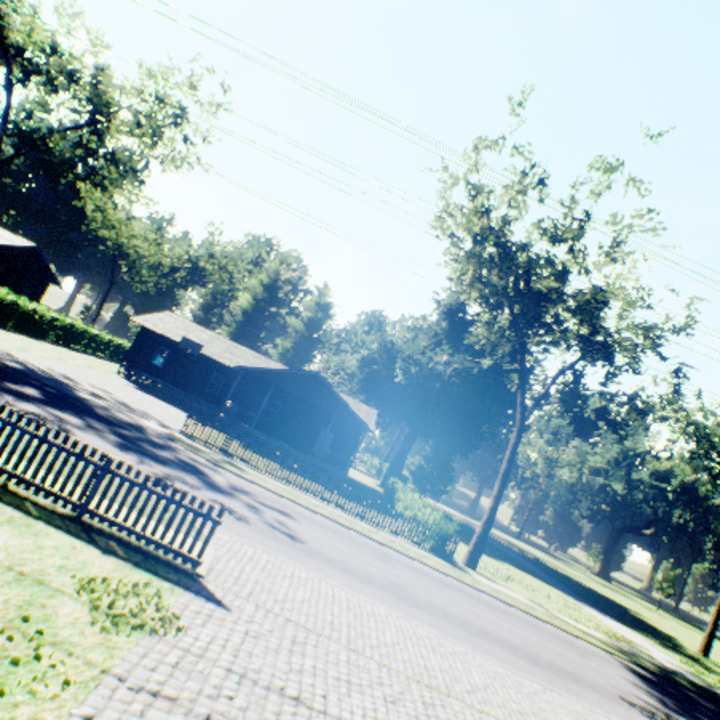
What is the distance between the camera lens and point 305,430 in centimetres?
4183

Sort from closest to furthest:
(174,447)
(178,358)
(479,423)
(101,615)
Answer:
(101,615) < (174,447) < (178,358) < (479,423)

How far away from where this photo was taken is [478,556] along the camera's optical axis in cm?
2697

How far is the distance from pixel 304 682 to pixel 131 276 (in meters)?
82.8

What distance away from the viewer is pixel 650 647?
96.0 ft

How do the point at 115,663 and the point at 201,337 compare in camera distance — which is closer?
the point at 115,663

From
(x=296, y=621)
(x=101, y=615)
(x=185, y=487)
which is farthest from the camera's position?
(x=185, y=487)

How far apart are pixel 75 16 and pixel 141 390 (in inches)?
911

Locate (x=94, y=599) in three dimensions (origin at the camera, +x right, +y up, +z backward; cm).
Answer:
(-367, -333, -712)

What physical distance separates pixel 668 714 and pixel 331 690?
14326 millimetres

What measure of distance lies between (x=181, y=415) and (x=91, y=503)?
2512 cm

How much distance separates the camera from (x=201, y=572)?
31.9ft

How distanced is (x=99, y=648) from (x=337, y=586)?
7534 millimetres

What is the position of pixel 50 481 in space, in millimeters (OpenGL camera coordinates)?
(-6429, -2538, -10720)

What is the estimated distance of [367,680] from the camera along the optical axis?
863 cm

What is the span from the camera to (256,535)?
14118mm

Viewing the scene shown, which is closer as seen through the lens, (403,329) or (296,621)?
(296,621)

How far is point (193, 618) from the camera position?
8005 mm

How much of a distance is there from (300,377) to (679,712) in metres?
27.6

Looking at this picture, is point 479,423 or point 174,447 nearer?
point 174,447

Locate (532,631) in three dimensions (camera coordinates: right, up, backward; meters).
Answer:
(6.34, -10.02, -18.58)

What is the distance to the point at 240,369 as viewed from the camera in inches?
1484

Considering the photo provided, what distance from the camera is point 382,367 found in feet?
179
